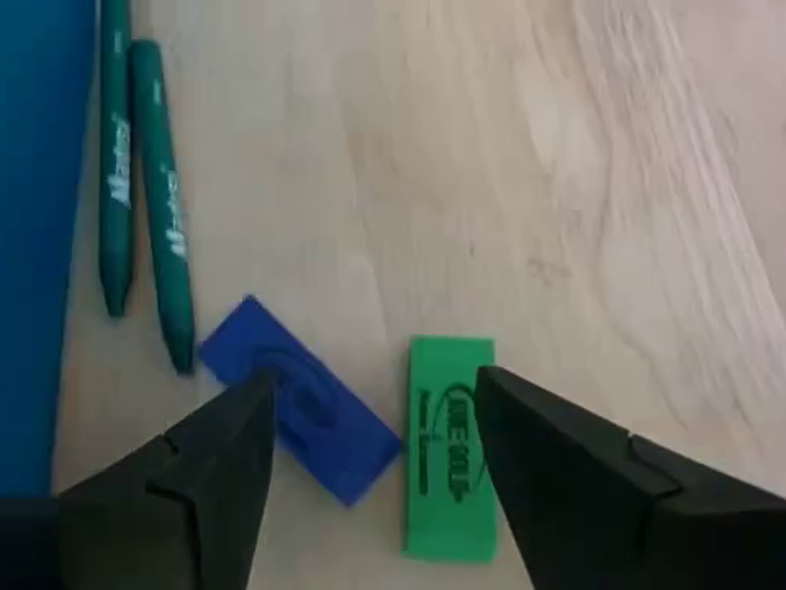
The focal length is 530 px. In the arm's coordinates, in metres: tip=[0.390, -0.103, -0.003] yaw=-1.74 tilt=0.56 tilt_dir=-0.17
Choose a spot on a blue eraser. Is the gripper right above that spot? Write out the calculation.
Blue eraser: pixel (295, 402)
Going straight down, the gripper lands at: (373, 389)
Error right in the picture ≈ -0.017 m
Error up in the picture ≈ -0.003 m
Picture right, in the arm's axes = (cos(yaw), sin(yaw)) = (cos(-1.74), sin(-1.74)) = (-0.168, -0.986)
Picture up, in the arm's axes = (-sin(yaw), cos(yaw)) = (0.986, -0.168)
Move = error right × picture right + error up × picture up = -0.017 × (-0.168, -0.986) + (-0.003) × (0.986, -0.168) = (0.000, 0.017) m
Goal = tip + move = (0.390, -0.103) + (0.000, 0.017) = (0.390, -0.086) m
Length of the move = √(0.000² + 0.017²) = 0.017 m
Lined up (within 0.02 m)? 0.017 < 0.02, so yes
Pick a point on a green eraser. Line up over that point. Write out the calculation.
Green eraser: pixel (447, 441)
Going straight down, the gripper lands at: (373, 389)
Error right in the picture ≈ 0.015 m
Error up in the picture ≈ -0.011 m
Picture right, in the arm's axes = (cos(yaw), sin(yaw)) = (cos(-1.74), sin(-1.74)) = (-0.168, -0.986)
Picture up, in the arm's axes = (-sin(yaw), cos(yaw)) = (0.986, -0.168)
Move = error right × picture right + error up × picture up = 0.015 × (-0.168, -0.986) + (-0.011) × (0.986, -0.168) = (-0.013, -0.013) m
Goal = tip + move = (0.390, -0.103) + (-0.013, -0.013) = (0.377, -0.116) m
Length of the move = √((-0.013)² + (-0.013)²) = 0.018 m
Already lined up (within 0.02 m)? 0.018 < 0.02, so yes
